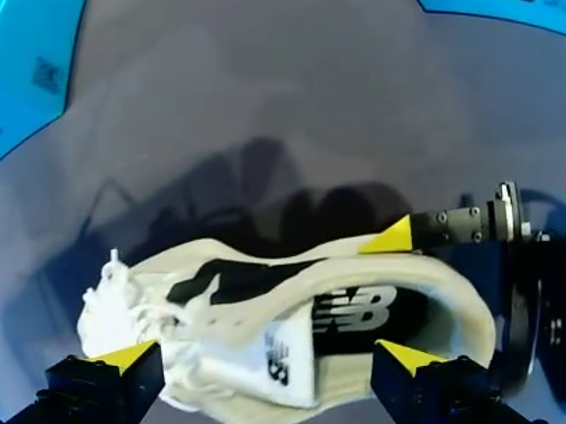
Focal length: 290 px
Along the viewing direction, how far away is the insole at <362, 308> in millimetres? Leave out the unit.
175

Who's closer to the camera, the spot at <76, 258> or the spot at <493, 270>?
spot at <493, 270>

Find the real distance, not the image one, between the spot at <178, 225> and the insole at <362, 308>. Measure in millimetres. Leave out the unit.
159

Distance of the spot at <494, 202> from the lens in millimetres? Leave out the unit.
132

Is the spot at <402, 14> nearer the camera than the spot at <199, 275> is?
No.

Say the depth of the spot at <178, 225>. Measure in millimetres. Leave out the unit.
235

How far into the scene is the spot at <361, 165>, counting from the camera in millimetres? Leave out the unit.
217

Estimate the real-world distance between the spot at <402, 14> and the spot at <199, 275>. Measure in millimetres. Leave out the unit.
291

